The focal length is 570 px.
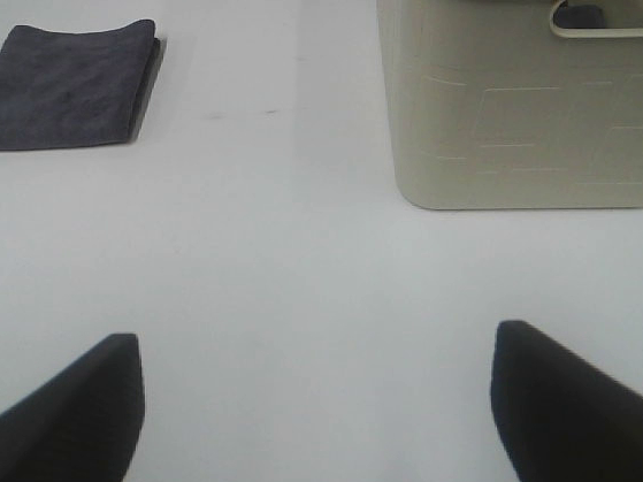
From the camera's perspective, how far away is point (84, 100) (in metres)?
0.515

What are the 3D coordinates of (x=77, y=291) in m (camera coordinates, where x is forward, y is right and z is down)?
(0.410, -0.173, 0.036)

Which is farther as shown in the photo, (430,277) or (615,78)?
(430,277)

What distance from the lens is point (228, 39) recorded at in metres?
0.595

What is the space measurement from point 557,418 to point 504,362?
0.80 inches

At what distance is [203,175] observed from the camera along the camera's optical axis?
47.7cm

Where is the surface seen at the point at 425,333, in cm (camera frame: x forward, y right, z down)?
(38.2, 6.8, 6.0)

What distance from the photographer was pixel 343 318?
39.1 cm

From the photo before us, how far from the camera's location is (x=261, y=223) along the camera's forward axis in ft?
1.454

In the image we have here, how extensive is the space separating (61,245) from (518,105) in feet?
1.116

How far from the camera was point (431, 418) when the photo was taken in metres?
0.348

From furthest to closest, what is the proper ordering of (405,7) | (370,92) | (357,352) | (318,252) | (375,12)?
(375,12) > (370,92) > (318,252) > (357,352) > (405,7)

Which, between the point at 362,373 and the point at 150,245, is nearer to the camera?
the point at 362,373

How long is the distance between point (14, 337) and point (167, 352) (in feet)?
0.349

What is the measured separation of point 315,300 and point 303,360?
0.148ft

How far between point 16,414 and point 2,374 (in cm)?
33.4

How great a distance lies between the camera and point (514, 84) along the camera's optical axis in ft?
1.127

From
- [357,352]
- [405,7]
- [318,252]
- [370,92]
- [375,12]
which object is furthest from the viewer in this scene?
[375,12]

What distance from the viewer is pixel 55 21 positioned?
627mm

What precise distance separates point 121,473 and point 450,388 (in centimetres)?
28.0

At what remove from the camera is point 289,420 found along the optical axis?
1.146 feet

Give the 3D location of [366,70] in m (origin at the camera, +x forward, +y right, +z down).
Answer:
(0.556, 0.044, -0.166)
